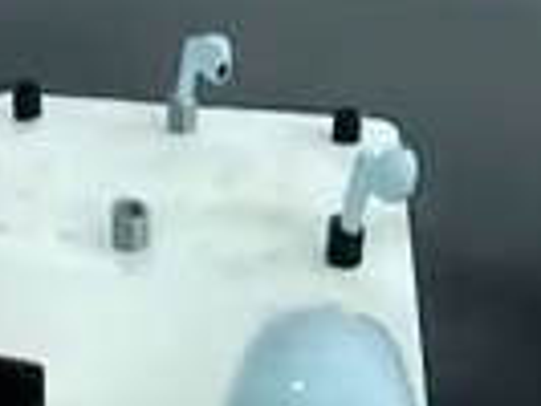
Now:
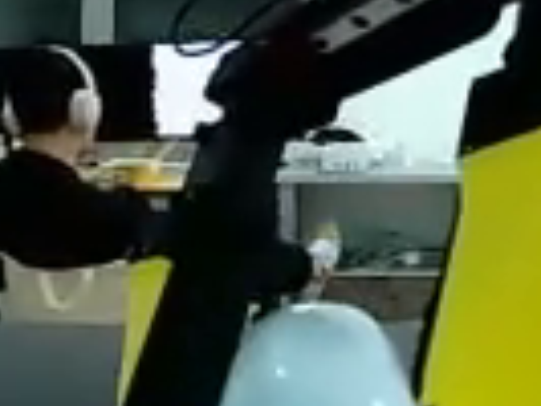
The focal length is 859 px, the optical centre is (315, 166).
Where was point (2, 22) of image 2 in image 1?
out of view
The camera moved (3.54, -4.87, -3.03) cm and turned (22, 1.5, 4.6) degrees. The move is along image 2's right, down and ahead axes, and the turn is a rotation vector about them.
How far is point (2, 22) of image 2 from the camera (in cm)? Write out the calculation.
Match in image 1: out of view, so can't triangulate
Estimated depth ≈ 312.6 cm
